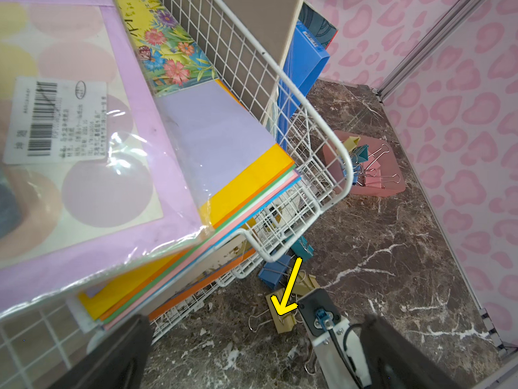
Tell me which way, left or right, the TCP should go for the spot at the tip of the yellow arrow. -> right
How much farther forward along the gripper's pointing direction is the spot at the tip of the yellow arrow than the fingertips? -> 15.8 cm
